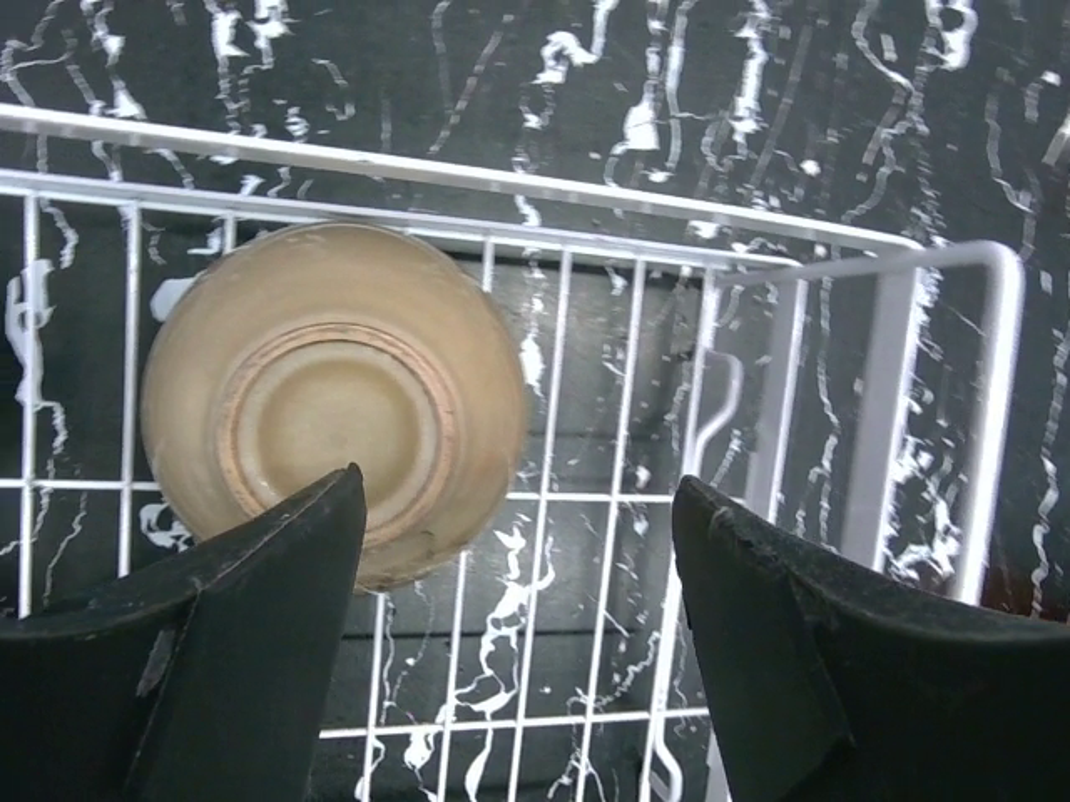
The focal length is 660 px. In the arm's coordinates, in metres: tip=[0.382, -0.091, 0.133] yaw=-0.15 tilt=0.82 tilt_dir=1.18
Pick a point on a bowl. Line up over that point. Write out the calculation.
Bowl: at (331, 346)
Going straight down, the gripper lands at: (494, 470)
Error right in the image ≈ -0.040 m
Error up in the image ≈ 0.032 m
Image right, in the arm's axes = (cos(yaw), sin(yaw)) = (cos(-0.15), sin(-0.15)) = (0.989, -0.149)
Image up, in the arm's axes = (-sin(yaw), cos(yaw)) = (0.149, 0.989)
Move = error right · image right + error up · image up = -0.040 · (0.989, -0.149) + 0.032 · (0.149, 0.989) = (-0.035, 0.038) m
Target = tip + move = (0.382, -0.091) + (-0.035, 0.038) = (0.347, -0.053) m
Length of the move = √((-0.035)² + 0.038²) = 0.052 m
Lined up before the move (within 0.02 m)? 0.052 ≥ 0.02, so no
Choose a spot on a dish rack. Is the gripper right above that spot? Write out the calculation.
Dish rack: at (896, 263)
Going straight down, the gripper lands at: (494, 470)
Error right in the image ≈ 0.107 m
Error up in the image ≈ 0.056 m
Image right, in the arm's axes = (cos(yaw), sin(yaw)) = (cos(-0.15), sin(-0.15)) = (0.989, -0.149)
Image up, in the arm's axes = (-sin(yaw), cos(yaw)) = (0.149, 0.989)
Move = error right · image right + error up · image up = 0.107 · (0.989, -0.149) + 0.056 · (0.149, 0.989) = (0.114, 0.039) m
Target = tip + move = (0.382, -0.091) + (0.114, 0.039) = (0.496, -0.052) m
Length of the move = √(0.114² + 0.039²) = 0.120 m
Lined up (within 0.02 m)? 0.120 ≥ 0.02, so no
